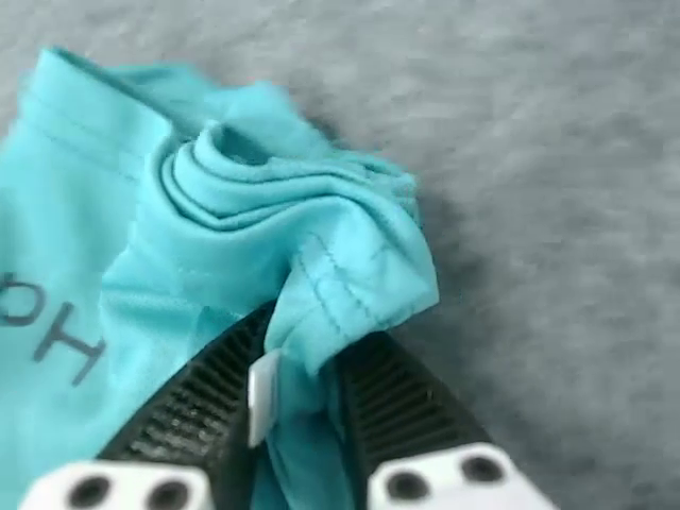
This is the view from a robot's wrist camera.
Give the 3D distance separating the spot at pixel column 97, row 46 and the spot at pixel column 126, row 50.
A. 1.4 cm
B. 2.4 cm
A. 1.4 cm
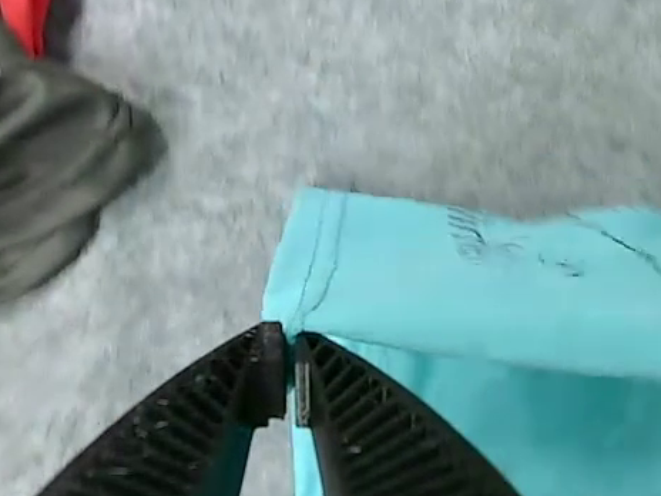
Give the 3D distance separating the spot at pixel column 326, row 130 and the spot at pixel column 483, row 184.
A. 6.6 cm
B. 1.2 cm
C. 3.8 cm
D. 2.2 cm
A. 6.6 cm
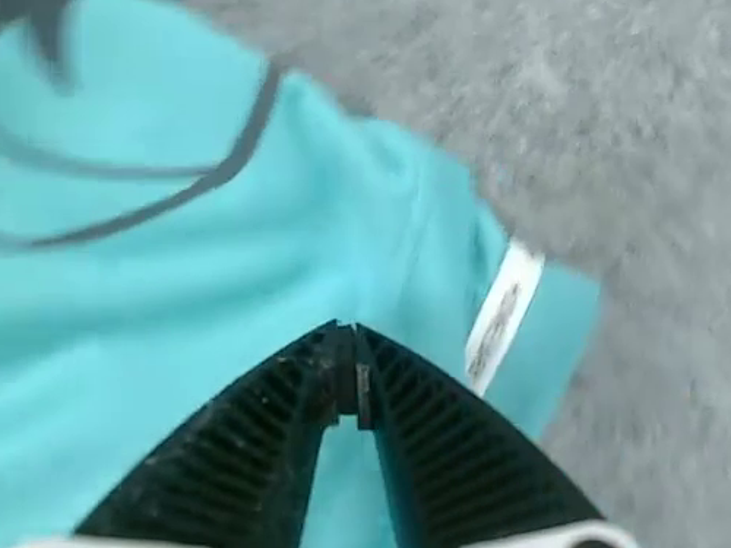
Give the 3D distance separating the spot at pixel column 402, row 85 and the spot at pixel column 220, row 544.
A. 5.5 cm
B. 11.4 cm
B. 11.4 cm
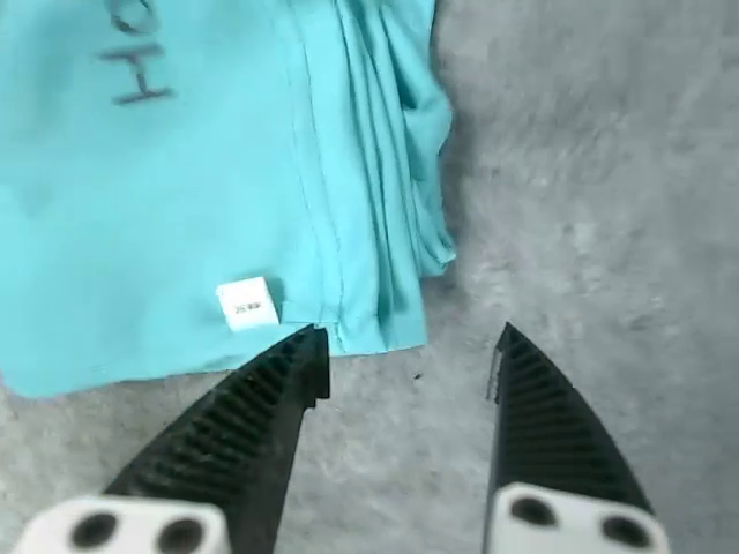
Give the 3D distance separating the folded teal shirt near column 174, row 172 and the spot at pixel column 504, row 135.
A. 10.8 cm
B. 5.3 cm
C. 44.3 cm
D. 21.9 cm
A. 10.8 cm
